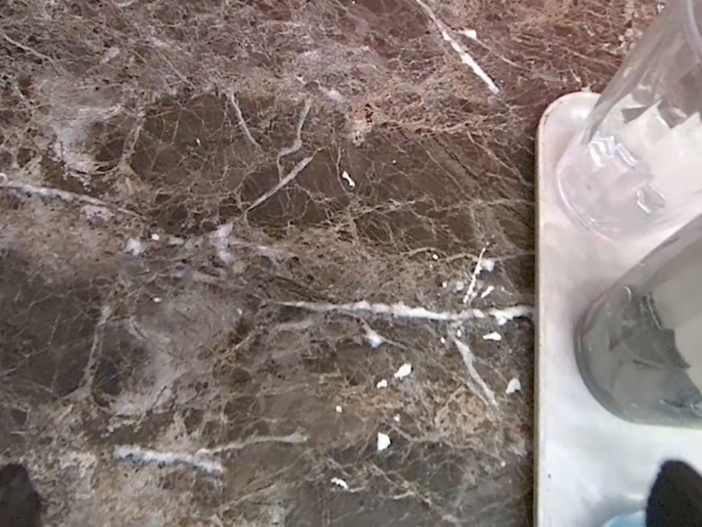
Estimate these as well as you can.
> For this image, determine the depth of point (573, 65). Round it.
0.38 metres
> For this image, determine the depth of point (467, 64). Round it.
0.37 metres
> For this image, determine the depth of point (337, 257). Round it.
0.33 metres
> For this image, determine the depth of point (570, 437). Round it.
0.32 metres
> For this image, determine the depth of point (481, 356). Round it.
0.32 metres
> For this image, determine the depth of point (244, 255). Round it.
0.32 metres
